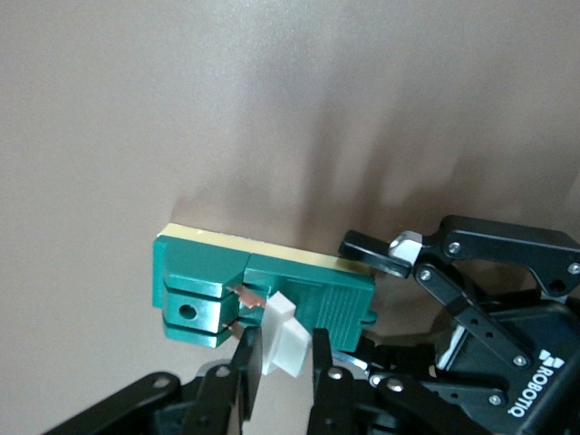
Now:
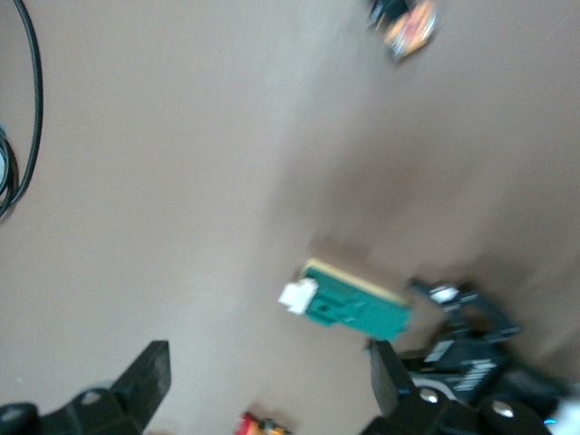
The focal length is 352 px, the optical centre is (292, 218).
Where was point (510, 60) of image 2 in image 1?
out of view
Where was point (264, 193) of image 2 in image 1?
[41, 116]
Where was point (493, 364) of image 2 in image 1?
[564, 356]
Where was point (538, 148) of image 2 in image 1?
out of view
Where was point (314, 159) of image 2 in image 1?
[101, 16]
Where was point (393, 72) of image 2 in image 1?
out of view
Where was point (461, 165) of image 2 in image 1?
out of view
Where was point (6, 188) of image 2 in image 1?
out of view
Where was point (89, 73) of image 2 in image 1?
out of view
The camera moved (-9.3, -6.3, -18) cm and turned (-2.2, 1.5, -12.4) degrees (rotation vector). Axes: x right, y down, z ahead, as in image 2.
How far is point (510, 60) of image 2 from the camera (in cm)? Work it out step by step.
Match in image 1: out of view, so can't triangulate
Depth by eye ≈ 29.0 cm
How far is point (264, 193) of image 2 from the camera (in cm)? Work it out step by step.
Match in image 1: (41, 116)
Lens distortion: small
Without the rotation = (41, 116) rotated by (2.2, -1.5, 12.4) degrees = (53, 45)
Parallax in x = 53 − 264 = -211 px
Pixels from centre = 53 − 292 = -239 px
Depth = (focal length × move right − pixels from centre × move ahead) ÷ parallax = (352 × (-9.3) − (-239) × (-18)) ÷ (-211) = (-3273.6 − 4302) ÷ (-211) = -7575.6 ÷ (-211) = 35.9 cm
